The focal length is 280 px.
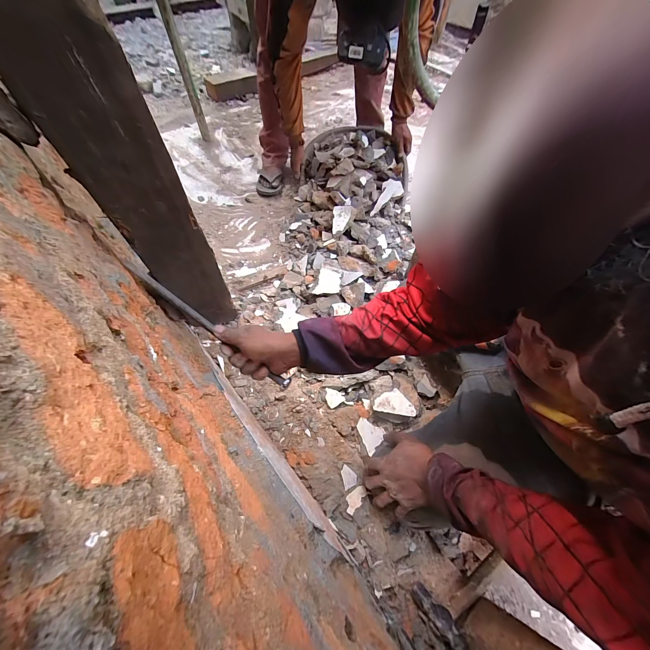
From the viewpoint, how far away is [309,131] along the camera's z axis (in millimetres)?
1330

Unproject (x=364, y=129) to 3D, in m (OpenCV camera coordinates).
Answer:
(0.151, -0.741, 1.050)

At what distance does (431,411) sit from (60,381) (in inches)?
27.93

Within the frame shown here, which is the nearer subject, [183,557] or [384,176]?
[183,557]

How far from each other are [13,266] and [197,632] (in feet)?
0.532

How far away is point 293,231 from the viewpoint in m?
0.961

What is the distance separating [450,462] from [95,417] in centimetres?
44.8

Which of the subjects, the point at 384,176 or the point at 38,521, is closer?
the point at 38,521

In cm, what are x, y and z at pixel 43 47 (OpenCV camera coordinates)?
(-26.2, -25.8, 25.8)

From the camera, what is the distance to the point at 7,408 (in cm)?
8.2

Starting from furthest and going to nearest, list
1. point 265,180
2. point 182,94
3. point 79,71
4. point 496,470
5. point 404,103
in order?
1. point 182,94
2. point 265,180
3. point 404,103
4. point 496,470
5. point 79,71

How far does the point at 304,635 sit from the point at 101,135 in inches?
19.57

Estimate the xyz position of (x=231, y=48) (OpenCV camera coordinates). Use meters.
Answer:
(-0.588, -1.745, 1.751)

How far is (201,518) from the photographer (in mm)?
136

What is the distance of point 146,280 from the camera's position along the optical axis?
0.452 metres

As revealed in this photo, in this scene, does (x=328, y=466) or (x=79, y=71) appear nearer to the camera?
(x=79, y=71)

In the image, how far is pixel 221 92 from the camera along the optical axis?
1.381m

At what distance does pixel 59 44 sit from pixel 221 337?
1.134 ft

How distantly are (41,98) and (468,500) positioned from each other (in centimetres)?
67.0

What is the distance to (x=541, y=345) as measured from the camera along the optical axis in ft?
0.828

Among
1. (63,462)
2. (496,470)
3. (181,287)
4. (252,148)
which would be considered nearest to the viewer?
(63,462)

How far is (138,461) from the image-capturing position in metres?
0.107

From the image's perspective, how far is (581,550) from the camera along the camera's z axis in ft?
0.891
